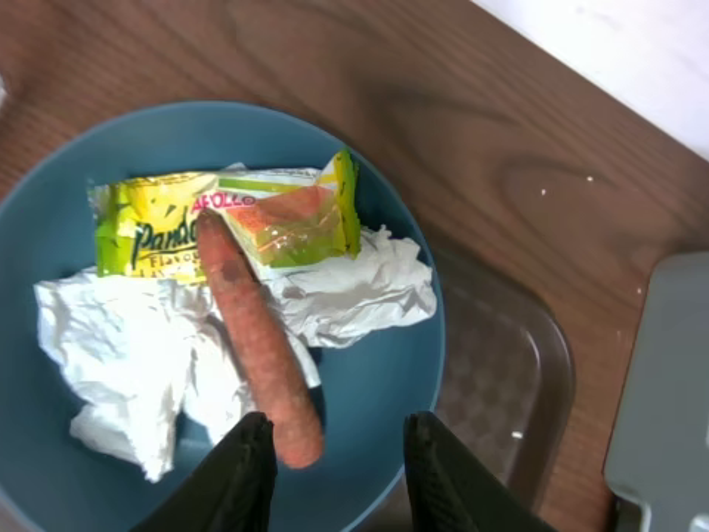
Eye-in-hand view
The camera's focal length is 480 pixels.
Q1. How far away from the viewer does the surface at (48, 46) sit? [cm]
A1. The depth is 24.0 centimetres.

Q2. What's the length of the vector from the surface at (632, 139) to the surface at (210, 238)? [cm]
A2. My estimate is 31.9 centimetres.

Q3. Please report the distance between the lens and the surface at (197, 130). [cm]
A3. 22.1 centimetres.

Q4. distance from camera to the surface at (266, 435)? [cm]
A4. The camera is 9.0 centimetres from the surface at (266, 435).

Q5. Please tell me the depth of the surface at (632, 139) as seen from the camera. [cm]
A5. Somewhere near 36.2 centimetres.

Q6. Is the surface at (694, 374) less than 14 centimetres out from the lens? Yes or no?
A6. no

